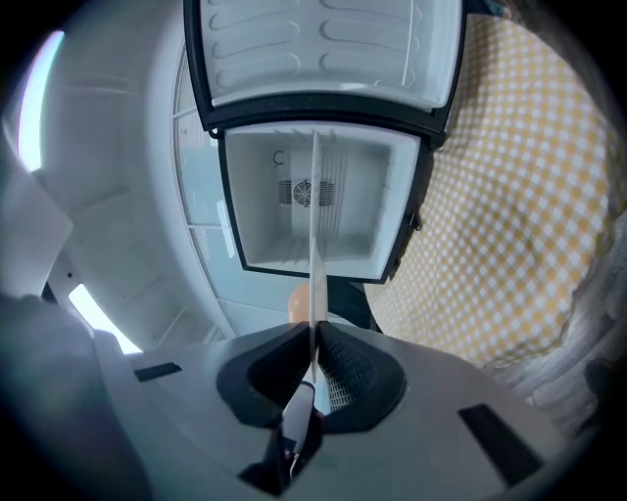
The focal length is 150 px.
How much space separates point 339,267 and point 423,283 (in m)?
0.23

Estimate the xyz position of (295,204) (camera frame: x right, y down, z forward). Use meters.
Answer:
(-0.070, -0.169, 0.538)

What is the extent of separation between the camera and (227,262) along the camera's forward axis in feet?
4.88

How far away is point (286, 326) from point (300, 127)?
341 mm

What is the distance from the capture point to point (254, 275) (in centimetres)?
152.7

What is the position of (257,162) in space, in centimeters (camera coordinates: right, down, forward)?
(-17.0, -26.1, 39.1)

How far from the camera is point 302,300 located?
0.15 metres

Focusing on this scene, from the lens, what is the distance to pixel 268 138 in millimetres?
341

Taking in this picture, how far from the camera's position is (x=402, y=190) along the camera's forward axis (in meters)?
0.30

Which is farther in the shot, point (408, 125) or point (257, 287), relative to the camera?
point (257, 287)

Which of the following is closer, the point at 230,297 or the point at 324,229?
the point at 324,229

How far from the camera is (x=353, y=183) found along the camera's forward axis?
47.4 cm

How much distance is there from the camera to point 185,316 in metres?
2.11

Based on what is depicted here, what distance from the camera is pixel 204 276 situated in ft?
5.36

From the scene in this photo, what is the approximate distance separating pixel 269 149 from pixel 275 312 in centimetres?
183.2

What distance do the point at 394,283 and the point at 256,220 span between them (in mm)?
468

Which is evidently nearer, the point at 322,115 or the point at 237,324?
the point at 322,115

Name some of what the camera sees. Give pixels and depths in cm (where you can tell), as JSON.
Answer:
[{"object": "egg", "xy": [297, 299], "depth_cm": 14.7}, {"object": "plate", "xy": [314, 215]}]
